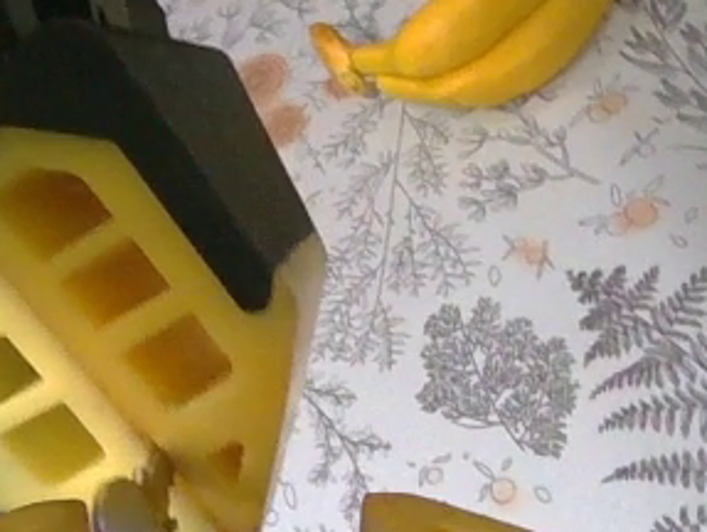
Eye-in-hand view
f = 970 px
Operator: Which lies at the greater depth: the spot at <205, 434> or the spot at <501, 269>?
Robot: The spot at <501, 269>
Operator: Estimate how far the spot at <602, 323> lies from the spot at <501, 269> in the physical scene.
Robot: About 1.8 in
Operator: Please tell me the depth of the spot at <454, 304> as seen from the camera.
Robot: About 16.0 in
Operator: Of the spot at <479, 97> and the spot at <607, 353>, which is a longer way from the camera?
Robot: The spot at <479, 97>
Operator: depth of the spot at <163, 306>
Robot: About 4.2 in
